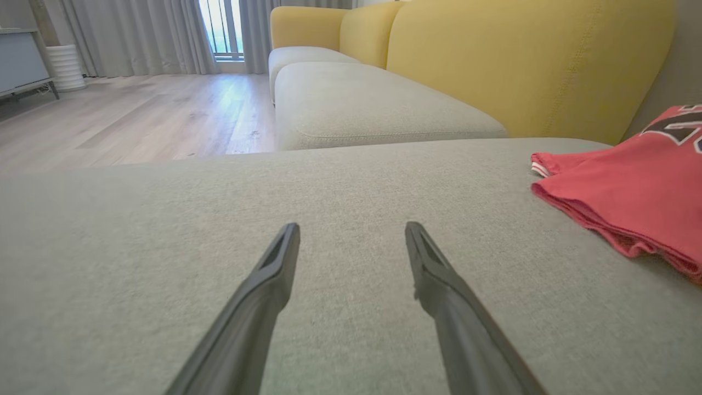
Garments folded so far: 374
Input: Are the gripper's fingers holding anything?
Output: No, nothing is between them.
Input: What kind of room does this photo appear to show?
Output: A living room
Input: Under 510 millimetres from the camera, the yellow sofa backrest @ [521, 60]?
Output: No
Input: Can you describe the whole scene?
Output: Two dark gripper fingers reach over a pale grey-beige upholstered seat, with folded red fabric lying on the right. Behind it, a yellow-backed sofa stretches away along the right side. A light wooden floor leads to grey curtains and a bright gap with a railing beyond it.
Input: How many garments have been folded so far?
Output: 374 garments have been folded so far.
